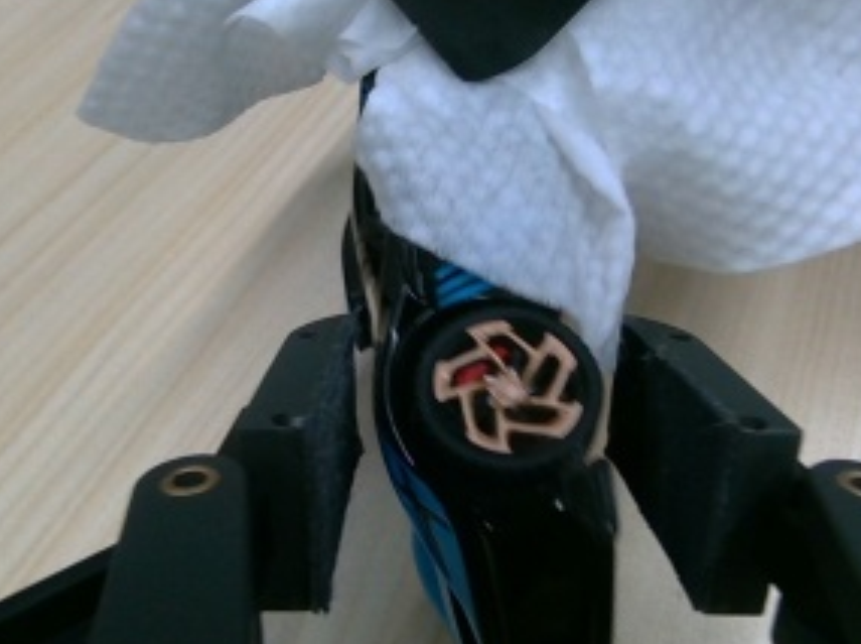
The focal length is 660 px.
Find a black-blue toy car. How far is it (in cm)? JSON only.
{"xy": [484, 461], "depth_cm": 6.7}
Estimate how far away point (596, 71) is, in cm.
8.7
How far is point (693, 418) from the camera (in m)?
0.076
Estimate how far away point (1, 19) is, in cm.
26.5
